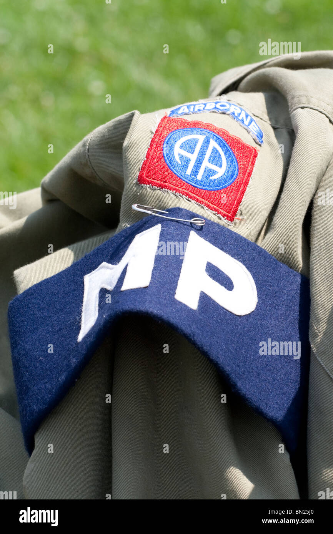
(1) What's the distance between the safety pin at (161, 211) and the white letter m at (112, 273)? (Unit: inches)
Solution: about 1.8 inches
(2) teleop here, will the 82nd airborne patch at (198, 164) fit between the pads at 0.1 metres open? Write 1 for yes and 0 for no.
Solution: 1
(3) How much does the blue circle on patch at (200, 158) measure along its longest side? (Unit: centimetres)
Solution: about 4.7 centimetres
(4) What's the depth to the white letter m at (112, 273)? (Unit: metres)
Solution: about 0.471 metres
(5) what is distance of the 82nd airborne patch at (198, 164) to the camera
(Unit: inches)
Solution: about 19.6 inches
